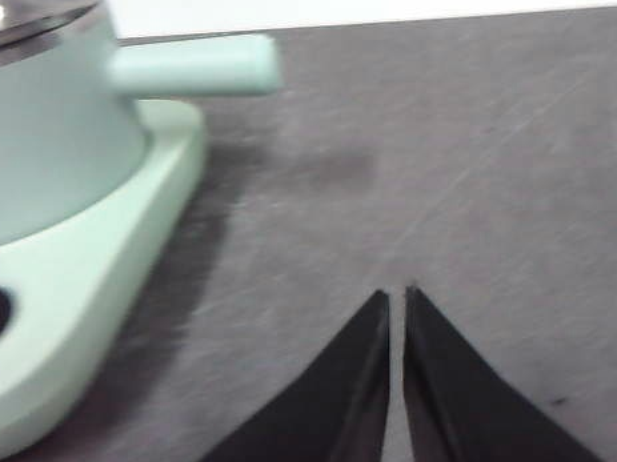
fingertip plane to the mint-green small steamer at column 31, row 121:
153 millimeters
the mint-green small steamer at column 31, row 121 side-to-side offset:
left: 162 millimeters
